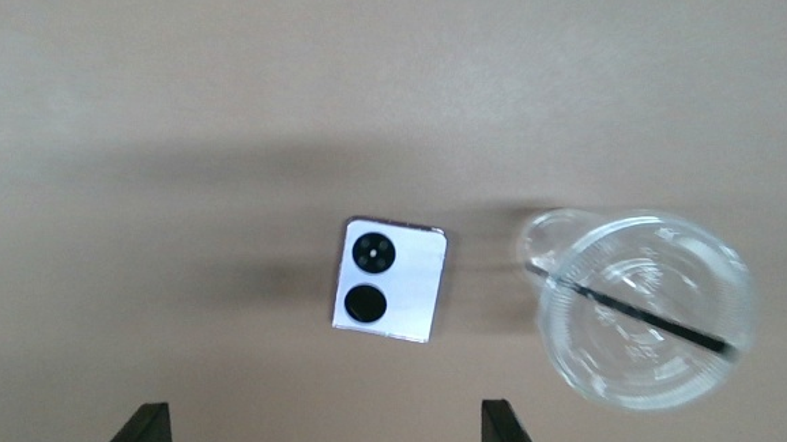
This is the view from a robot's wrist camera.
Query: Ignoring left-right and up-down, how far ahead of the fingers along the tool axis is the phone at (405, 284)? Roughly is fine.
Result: About 0.22 meters
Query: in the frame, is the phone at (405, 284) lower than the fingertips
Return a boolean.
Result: False
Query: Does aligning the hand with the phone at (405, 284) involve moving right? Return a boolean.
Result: True
